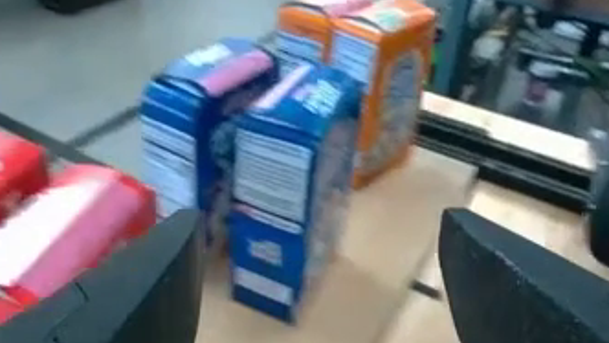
Moving forward 30 centimeters along where it's aimed, does the hand stay short of the blue cereal box at (197,94)? -> Nope
Estimate how far from the lens the orange cereal box at (307,15) is. -> 41.1 centimeters
How far is the blue cereal box at (197,94) displaced sideways from the gripper fingers? -> Left 5.0 centimeters
